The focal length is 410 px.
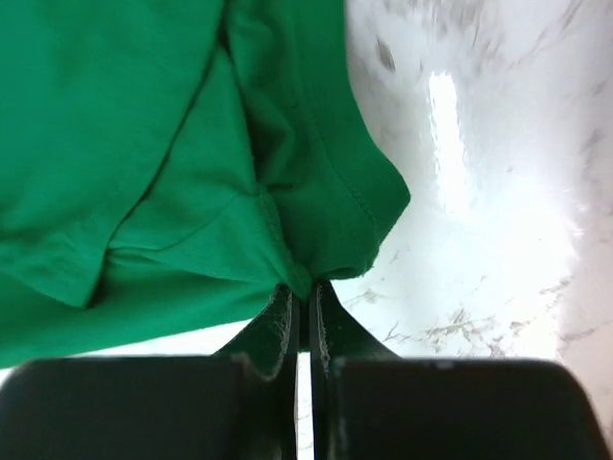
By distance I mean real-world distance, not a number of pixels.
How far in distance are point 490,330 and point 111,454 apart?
0.722 feet

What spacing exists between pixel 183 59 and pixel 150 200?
66 millimetres

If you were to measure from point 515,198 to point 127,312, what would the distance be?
0.635 ft

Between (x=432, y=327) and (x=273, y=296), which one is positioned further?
(x=432, y=327)

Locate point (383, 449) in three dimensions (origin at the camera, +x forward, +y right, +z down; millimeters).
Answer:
(30, 6, 16)

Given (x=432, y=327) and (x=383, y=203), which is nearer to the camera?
(x=383, y=203)

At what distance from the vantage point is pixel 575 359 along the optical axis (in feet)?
0.70

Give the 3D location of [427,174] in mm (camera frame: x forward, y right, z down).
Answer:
(182, 55, -25)

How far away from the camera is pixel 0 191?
20.5cm

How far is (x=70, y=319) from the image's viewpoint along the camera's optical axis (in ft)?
0.70

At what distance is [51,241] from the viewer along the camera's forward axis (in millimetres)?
204

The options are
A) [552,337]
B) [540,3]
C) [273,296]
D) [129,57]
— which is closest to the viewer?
[273,296]

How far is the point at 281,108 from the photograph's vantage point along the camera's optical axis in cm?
16.9

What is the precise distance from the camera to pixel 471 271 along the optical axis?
201 mm

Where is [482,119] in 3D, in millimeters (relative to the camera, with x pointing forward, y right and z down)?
(167, 73, -46)

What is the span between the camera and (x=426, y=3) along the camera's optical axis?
151 mm

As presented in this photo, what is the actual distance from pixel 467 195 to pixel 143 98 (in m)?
0.15

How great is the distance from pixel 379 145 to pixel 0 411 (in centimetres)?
16.6

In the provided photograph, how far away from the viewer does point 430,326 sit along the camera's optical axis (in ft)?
0.73

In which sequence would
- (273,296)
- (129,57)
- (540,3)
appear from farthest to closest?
(129,57) > (540,3) > (273,296)

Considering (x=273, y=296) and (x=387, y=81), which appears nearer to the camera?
(x=273, y=296)

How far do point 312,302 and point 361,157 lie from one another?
82 mm

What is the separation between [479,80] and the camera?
160 millimetres
